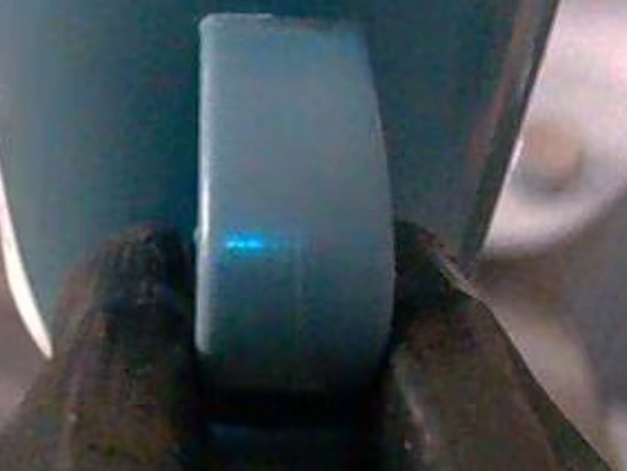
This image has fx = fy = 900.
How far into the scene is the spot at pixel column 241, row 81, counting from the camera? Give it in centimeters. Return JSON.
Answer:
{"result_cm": 7.8}
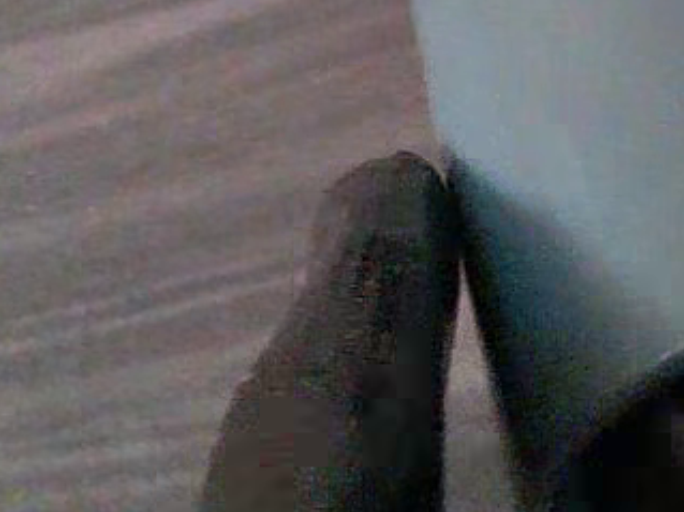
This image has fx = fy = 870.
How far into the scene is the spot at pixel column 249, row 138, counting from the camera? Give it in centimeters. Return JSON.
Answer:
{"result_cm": 19.1}
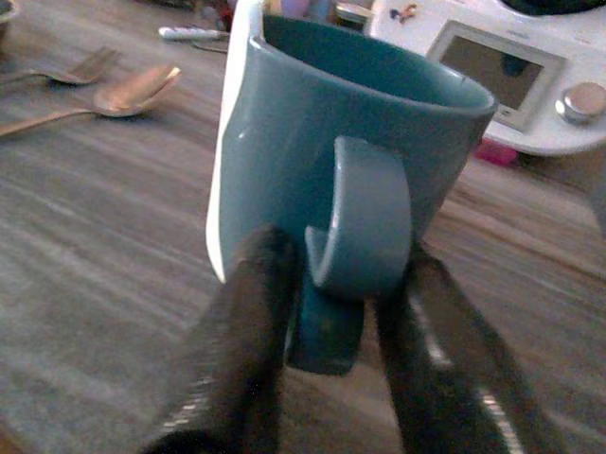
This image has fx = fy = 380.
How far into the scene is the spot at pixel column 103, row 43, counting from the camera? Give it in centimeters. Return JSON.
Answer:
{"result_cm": 37.0}
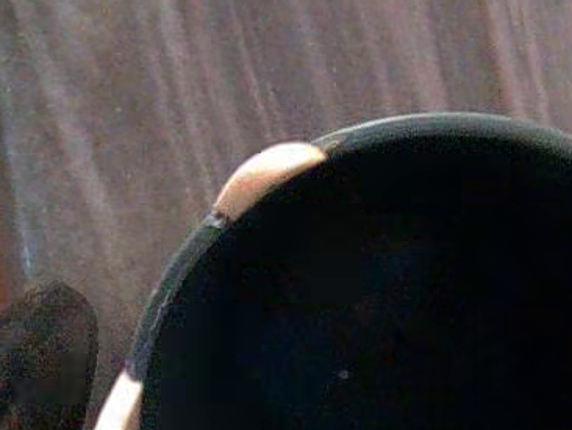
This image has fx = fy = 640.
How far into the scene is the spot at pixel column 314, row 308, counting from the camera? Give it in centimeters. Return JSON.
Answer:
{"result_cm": 13.4}
